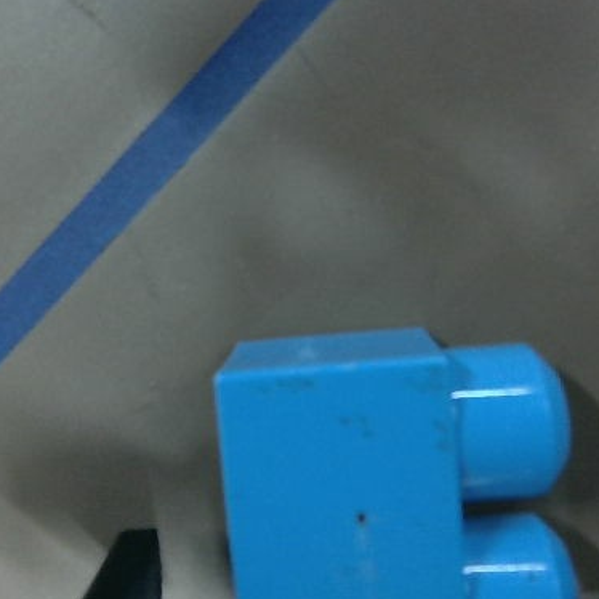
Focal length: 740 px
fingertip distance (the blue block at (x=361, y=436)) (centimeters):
5.4
